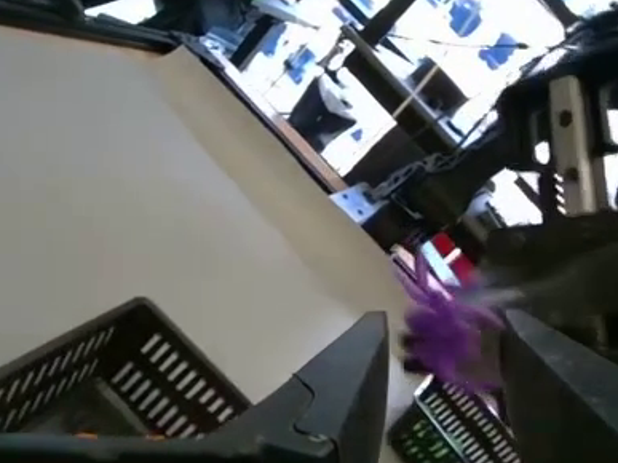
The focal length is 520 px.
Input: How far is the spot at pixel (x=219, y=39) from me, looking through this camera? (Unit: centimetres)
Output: I'd estimate 239.3 cm.
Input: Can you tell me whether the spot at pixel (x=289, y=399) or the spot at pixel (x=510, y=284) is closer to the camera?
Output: The spot at pixel (x=289, y=399) is closer to the camera.
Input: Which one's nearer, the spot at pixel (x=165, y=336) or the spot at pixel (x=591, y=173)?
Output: It looks like the spot at pixel (x=591, y=173) is nearer.
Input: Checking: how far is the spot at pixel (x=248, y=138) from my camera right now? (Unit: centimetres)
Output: 65.5 cm or so.
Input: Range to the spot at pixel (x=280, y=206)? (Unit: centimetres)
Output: The camera is 61.7 cm from the spot at pixel (x=280, y=206).
